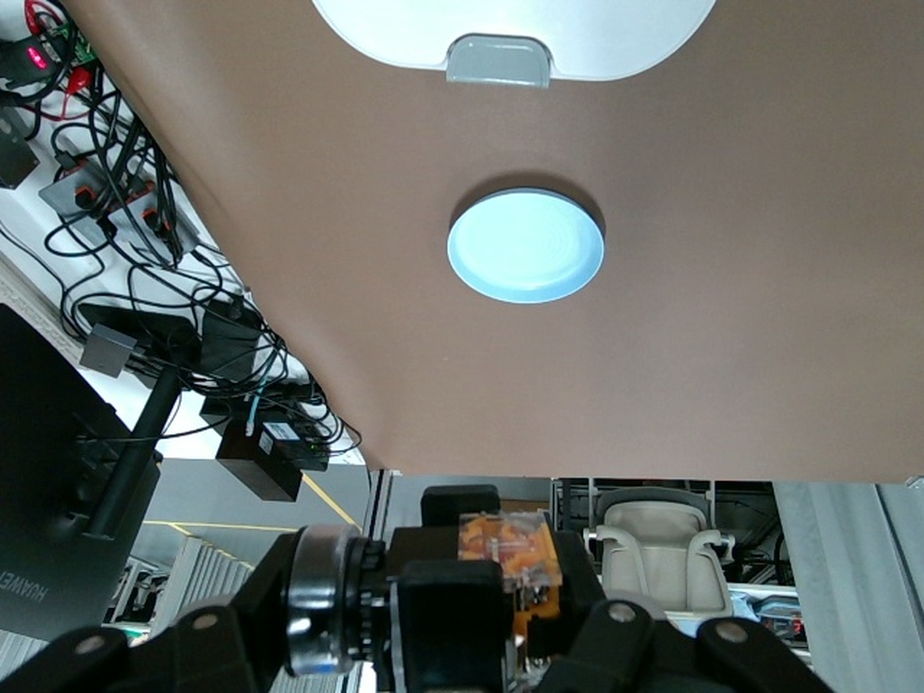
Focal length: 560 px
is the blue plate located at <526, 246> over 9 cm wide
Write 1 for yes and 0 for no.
1
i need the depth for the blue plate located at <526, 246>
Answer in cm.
69.1
